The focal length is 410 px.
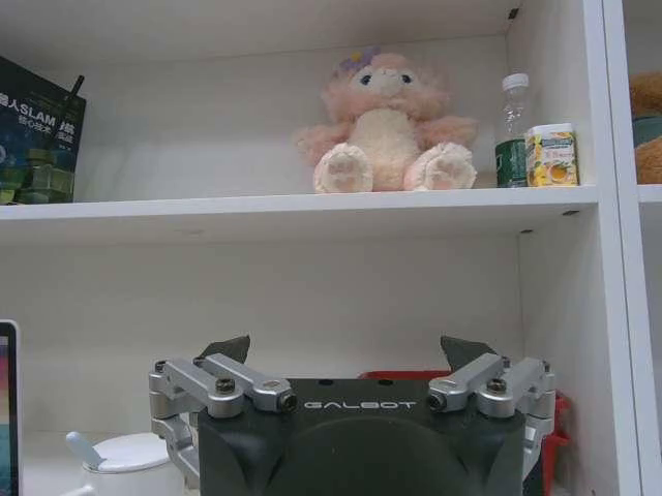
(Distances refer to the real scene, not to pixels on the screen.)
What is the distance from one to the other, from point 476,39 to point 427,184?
0.39 metres

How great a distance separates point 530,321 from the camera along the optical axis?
59.6 centimetres

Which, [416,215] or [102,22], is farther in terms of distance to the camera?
[102,22]

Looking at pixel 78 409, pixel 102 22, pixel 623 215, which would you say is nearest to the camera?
pixel 623 215

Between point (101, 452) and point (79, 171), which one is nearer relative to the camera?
point (101, 452)

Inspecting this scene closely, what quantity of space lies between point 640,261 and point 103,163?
0.82 metres

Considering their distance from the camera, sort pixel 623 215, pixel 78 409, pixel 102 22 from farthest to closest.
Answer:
pixel 78 409 → pixel 102 22 → pixel 623 215

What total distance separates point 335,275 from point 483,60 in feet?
1.44

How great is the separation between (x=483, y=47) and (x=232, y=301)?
60.4 centimetres

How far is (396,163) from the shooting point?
20.58 inches

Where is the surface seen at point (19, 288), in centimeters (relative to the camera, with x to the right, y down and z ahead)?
(-56.4, 7.0, 74.0)

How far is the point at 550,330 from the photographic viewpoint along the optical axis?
1.727 ft

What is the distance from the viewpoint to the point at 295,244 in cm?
68.4

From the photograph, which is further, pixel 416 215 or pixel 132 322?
pixel 132 322

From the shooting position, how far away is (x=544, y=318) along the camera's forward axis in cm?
54.5

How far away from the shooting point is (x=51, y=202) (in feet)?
1.98

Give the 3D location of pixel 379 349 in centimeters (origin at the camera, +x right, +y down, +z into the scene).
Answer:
(8.5, 15.8, 64.9)

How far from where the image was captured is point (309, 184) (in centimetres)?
69.0

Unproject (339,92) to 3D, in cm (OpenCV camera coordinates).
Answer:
(2.1, -23.6, 60.1)

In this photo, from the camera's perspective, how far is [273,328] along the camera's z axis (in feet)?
2.21

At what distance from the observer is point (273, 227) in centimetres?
54.6

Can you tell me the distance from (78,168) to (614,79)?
32.74 inches

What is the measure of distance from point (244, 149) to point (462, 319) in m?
0.47
